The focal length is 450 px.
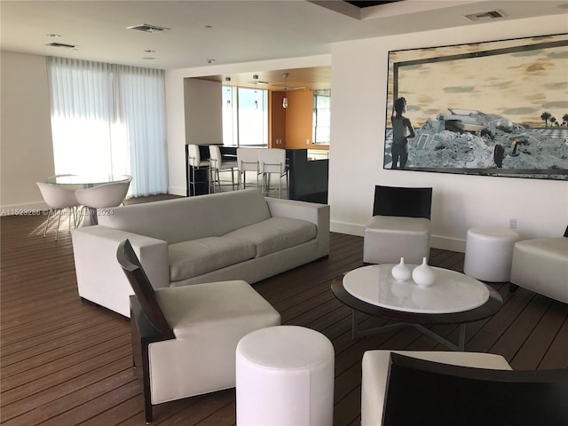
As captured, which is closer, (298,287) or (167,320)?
(167,320)

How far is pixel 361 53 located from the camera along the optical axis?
5461mm

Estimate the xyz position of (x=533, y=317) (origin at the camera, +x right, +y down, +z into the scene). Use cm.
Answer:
(187, 78, 336)

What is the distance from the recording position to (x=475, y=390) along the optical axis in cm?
122

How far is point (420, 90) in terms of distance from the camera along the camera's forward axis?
200 inches

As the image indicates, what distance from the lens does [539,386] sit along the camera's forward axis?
3.91 feet

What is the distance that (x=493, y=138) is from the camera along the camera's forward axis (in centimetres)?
469

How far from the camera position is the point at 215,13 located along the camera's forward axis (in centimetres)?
425

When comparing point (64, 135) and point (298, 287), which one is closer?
point (298, 287)

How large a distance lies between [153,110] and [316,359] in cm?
789

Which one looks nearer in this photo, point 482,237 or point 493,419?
point 493,419

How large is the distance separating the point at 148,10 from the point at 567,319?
4363 millimetres

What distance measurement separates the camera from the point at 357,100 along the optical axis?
18.4ft

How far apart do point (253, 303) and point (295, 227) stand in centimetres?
200

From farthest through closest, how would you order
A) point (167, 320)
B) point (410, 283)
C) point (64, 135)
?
1. point (64, 135)
2. point (410, 283)
3. point (167, 320)

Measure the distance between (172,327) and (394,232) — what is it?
2575mm

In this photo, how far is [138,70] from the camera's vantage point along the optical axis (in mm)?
8352

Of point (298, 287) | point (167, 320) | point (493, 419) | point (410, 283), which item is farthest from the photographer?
point (298, 287)

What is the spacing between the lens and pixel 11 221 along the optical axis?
21.4 ft

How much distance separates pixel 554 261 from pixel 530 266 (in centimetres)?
21

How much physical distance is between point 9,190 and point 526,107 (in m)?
7.16

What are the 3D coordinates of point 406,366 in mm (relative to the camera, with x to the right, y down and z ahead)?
(337, 423, 1232)

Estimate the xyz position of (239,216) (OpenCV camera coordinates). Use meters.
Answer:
(-0.44, 0.04, 4.44)
